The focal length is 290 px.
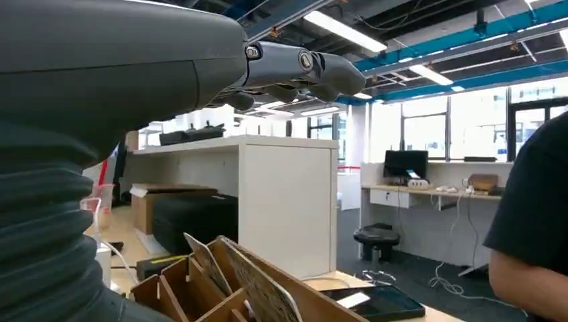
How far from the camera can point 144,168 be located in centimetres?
139.9

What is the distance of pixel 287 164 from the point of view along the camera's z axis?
1.532ft

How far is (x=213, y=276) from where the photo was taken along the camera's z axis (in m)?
0.20

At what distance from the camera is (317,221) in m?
0.51

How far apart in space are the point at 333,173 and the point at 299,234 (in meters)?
0.13

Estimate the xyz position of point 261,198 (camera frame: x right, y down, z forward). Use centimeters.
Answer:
(-4.1, 5.6, 44.3)

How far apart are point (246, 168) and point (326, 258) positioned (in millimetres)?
231

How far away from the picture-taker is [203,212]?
578 millimetres

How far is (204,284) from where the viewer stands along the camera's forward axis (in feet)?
0.70

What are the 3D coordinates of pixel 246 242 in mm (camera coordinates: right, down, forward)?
(-62, 120, 431)

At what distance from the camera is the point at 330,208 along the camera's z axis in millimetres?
525

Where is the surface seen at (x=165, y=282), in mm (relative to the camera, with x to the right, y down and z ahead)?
(-95, 93, 220)

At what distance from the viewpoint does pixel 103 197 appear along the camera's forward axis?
85.6 centimetres

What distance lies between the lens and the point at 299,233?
1.594ft

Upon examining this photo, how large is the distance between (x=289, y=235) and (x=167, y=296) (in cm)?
28.5
